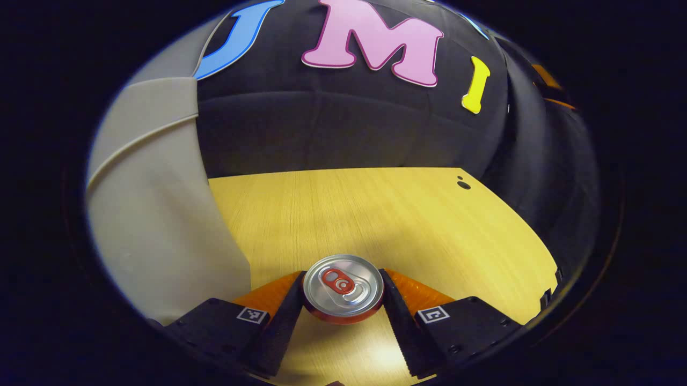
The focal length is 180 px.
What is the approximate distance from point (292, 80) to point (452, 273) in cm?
55.2

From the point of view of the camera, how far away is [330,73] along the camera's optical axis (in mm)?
284

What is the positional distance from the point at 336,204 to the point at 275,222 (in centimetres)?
14.2

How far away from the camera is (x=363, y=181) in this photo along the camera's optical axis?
47.3 cm

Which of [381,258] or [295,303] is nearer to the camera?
[295,303]

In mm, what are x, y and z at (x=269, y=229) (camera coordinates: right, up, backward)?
(-147, -70, -310)

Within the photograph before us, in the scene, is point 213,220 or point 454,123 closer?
point 213,220

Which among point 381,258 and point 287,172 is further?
point 287,172

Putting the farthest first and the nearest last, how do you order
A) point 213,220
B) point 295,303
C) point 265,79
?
point 265,79
point 213,220
point 295,303

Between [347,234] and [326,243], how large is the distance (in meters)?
0.047

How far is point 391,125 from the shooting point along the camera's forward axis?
1.411 ft

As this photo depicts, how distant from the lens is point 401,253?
28.7 cm

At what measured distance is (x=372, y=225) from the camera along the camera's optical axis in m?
0.343

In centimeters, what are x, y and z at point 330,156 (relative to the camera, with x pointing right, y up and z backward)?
(-3.9, 13.4, -47.4)

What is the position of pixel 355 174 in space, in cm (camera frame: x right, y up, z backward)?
(3.4, 7.8, -50.0)

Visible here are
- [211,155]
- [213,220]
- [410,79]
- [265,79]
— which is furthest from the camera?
[211,155]

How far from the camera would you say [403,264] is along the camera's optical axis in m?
0.269

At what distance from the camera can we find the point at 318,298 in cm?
10.4

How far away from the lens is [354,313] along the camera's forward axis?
0.096 meters

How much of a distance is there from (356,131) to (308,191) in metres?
0.218

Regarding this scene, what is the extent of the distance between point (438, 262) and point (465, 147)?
0.565 m

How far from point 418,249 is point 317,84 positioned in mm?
446

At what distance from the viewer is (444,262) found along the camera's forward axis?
0.268 metres
